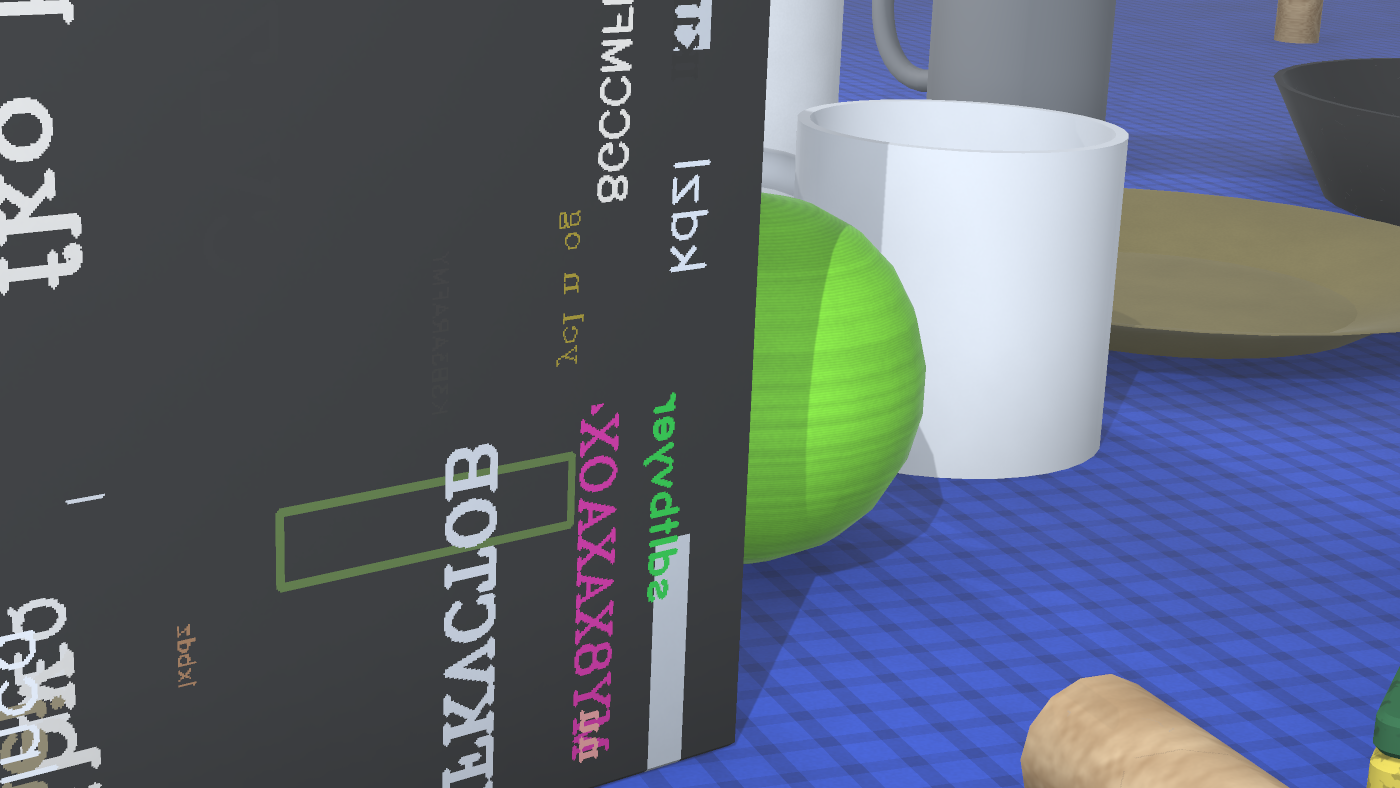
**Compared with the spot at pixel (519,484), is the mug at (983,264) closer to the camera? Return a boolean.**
false

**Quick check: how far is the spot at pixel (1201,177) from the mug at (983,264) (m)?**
0.450 meters

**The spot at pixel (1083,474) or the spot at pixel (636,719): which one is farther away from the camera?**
the spot at pixel (1083,474)

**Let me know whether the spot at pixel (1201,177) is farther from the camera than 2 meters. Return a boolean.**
false

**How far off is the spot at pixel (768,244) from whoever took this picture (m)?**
0.431 meters

